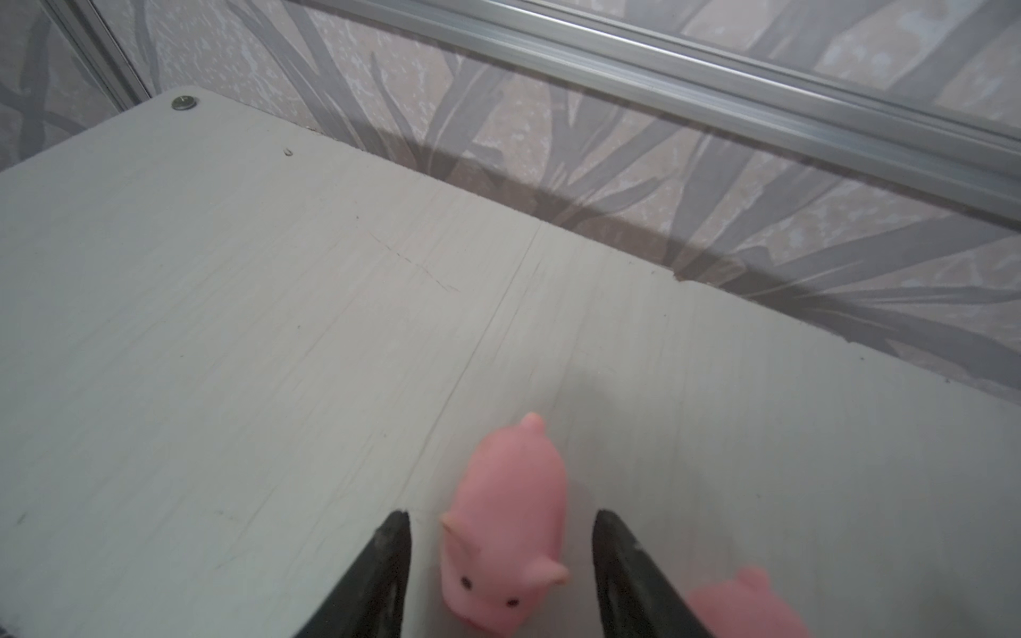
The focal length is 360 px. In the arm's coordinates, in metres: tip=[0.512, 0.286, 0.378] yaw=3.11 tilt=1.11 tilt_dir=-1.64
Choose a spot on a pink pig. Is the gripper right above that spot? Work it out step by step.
Pink pig: pixel (501, 565)
Going straight down, the gripper lands at: (492, 526)
Offset right in the image: about 0.001 m
Offset up in the image: about -0.009 m
Image right, in the arm's axes = (cos(yaw), sin(yaw)) = (cos(3.11), sin(3.11)) = (-1.000, 0.032)
Image up, in the arm's axes = (-sin(yaw), cos(yaw)) = (-0.032, -1.000)
Move = offset right * image right + offset up * image up = 0.001 * (-1.000, 0.032) + (-0.009) * (-0.032, -1.000) = (-0.001, 0.009) m
Target = tip + move = (0.512, 0.286) + (-0.001, 0.009) = (0.511, 0.295) m
Distance to move = sqrt((-0.001)^2 + 0.009^2) = 0.009 m
Lined up (within 0.02 m)? 0.009 < 0.02, so yes
